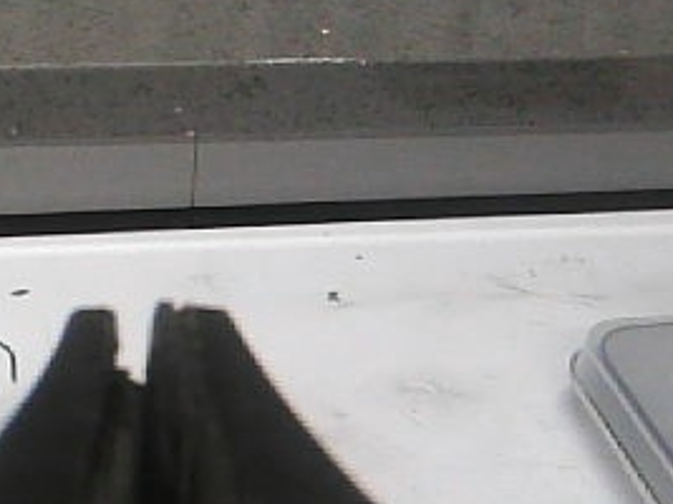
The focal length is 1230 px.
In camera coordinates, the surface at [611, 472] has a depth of 52 cm.
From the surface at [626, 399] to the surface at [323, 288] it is 15 cm.
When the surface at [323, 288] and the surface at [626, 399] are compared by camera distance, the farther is the surface at [323, 288].
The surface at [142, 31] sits 59 cm from the camera.
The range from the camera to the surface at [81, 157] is 59 cm.
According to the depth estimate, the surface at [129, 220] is 62 cm from the camera.
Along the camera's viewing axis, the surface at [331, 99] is 60 cm out.
